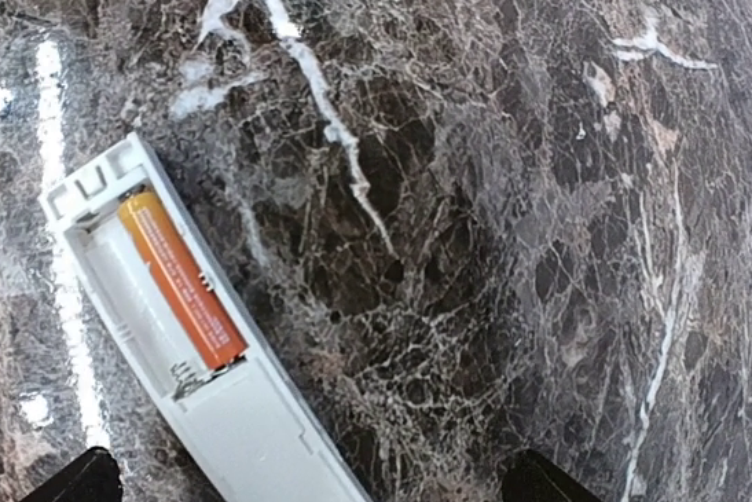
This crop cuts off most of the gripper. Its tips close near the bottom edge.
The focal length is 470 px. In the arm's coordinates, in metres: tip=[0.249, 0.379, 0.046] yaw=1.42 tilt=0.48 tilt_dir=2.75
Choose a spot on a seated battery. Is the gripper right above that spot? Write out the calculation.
Seated battery: pixel (179, 277)
Spot straight below the gripper: (309, 462)
Gap right in the image ≈ -0.029 m
Gap up in the image ≈ 0.045 m
Image right, in the arm's axes = (cos(yaw), sin(yaw)) = (cos(1.42), sin(1.42)) = (0.150, 0.989)
Image up, in the arm's axes = (-sin(yaw), cos(yaw)) = (-0.989, 0.150)
Move = gap right * image right + gap up * image up = -0.029 * (0.150, 0.989) + 0.045 * (-0.989, 0.150) = (-0.049, -0.022) m
Target = tip + move = (0.249, 0.379) + (-0.049, -0.022) = (0.200, 0.357) m
Distance to move = sqrt((-0.049)^2 + (-0.022)^2) = 0.054 m
Lined up (within 0.02 m)? 0.054 >= 0.02, so no
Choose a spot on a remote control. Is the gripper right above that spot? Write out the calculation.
Remote control: pixel (278, 455)
Spot straight below the gripper: (309, 462)
Gap right in the image ≈ -0.007 m
Gap up in the image ≈ 0.002 m
Image right, in the arm's axes = (cos(yaw), sin(yaw)) = (cos(1.42), sin(1.42)) = (0.150, 0.989)
Image up, in the arm's axes = (-sin(yaw), cos(yaw)) = (-0.989, 0.150)
Move = gap right * image right + gap up * image up = -0.007 * (0.150, 0.989) + 0.002 * (-0.989, 0.150) = (-0.003, -0.007) m
Target = tip + move = (0.249, 0.379) + (-0.003, -0.007) = (0.246, 0.372) m
Distance to move = sqrt((-0.003)^2 + (-0.007)^2) = 0.008 m
Lined up (within 0.02 m)? 0.008 < 0.02, so yes
